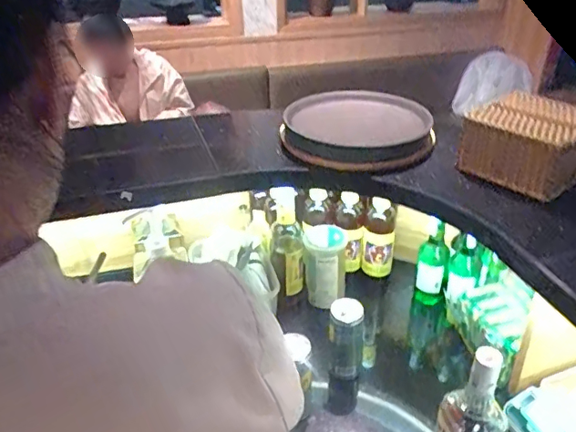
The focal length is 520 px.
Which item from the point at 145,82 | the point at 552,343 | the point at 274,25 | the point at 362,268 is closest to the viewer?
the point at 552,343

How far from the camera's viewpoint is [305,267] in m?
1.039

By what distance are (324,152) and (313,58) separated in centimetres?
202.9

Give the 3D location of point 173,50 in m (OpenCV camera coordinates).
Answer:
(-0.499, -0.724, 2.305)

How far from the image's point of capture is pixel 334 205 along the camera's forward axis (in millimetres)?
1079

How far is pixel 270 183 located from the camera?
35.78 inches

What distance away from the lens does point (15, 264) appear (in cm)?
27.4

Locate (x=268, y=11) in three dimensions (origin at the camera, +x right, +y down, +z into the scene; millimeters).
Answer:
(-96, -1015, 2592)

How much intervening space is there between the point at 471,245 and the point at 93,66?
2.153m

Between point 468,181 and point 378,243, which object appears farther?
point 378,243

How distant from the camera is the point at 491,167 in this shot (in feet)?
2.718

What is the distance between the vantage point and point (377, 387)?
1.257 meters

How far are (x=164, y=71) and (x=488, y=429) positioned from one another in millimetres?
1935

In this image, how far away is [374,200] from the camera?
102.7 centimetres

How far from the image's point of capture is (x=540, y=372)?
835 millimetres

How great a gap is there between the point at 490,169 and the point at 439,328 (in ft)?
1.404

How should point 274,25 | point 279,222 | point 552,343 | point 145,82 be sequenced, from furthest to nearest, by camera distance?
point 274,25 > point 145,82 > point 279,222 > point 552,343

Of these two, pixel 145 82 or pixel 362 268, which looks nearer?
pixel 362 268

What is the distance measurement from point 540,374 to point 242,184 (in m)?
0.581

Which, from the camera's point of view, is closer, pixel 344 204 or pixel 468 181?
pixel 468 181

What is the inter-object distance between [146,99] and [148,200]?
60.85 inches

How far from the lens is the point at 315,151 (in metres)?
0.915

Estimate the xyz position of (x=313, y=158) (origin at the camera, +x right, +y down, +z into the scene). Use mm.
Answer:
(46, -102, 919)
